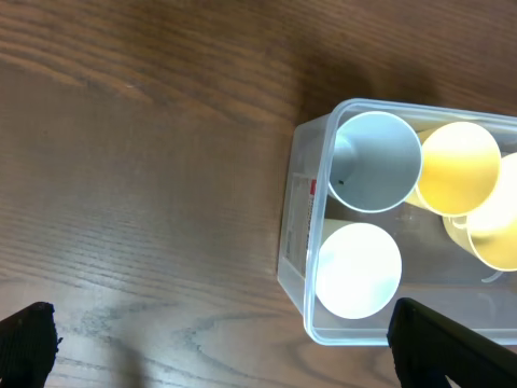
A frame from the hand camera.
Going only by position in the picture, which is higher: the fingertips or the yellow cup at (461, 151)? the yellow cup at (461, 151)
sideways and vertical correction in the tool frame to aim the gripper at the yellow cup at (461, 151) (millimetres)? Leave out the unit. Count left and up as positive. -209, -25
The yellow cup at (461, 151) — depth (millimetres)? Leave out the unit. 295
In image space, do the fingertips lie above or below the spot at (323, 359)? above
